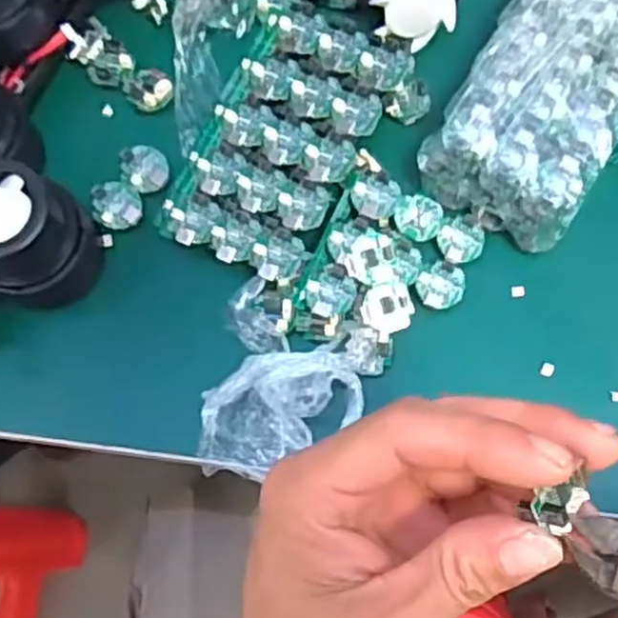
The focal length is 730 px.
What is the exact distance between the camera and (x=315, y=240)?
377mm

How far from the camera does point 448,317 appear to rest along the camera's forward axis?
0.371 meters

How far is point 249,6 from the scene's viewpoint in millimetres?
423

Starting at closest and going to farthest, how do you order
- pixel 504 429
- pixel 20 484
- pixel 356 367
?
1. pixel 504 429
2. pixel 356 367
3. pixel 20 484

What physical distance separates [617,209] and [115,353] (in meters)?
0.275

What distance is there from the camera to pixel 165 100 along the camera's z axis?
422mm

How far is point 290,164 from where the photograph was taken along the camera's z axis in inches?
15.15

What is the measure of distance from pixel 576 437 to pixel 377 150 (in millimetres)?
245

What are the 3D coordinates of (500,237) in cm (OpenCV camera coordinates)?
(10.0, -3.5, 37.8)

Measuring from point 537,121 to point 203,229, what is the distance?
0.169 metres

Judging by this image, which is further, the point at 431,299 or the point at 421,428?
the point at 431,299

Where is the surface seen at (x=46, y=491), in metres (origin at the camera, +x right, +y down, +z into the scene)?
(-0.369, 0.268, 1.075)

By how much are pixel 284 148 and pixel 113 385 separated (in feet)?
0.502

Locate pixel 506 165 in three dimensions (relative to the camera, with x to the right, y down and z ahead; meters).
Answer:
(0.094, -0.065, 0.349)

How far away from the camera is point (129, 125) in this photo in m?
0.425

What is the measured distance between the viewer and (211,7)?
1.396ft

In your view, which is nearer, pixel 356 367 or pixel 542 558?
pixel 542 558

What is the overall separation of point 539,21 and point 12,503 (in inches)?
37.72

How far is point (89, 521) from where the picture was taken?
107.8cm

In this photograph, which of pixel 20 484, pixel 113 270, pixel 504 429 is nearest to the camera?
pixel 504 429

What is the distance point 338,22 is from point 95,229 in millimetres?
162

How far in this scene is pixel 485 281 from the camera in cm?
37.5

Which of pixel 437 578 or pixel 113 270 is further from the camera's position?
pixel 113 270
